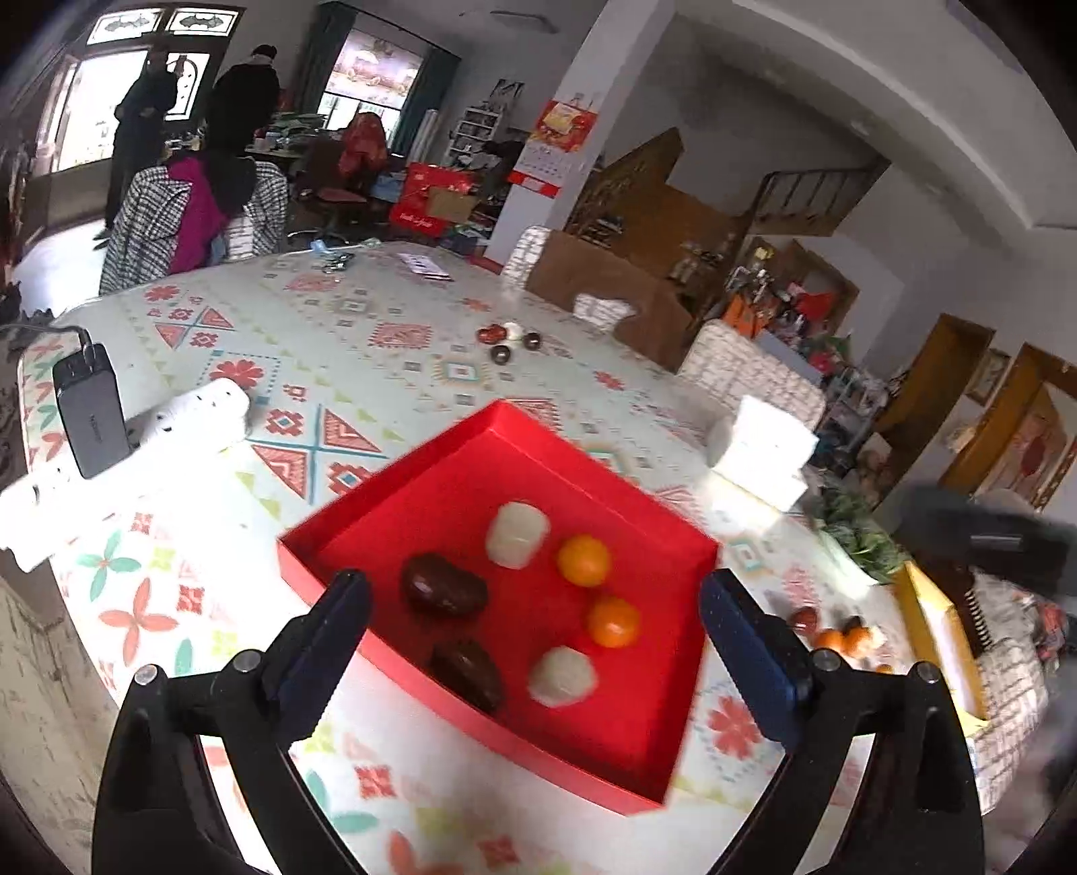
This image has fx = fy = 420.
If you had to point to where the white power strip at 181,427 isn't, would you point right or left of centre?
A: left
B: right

B

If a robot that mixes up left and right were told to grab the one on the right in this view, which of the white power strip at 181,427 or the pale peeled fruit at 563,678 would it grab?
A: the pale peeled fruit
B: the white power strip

B

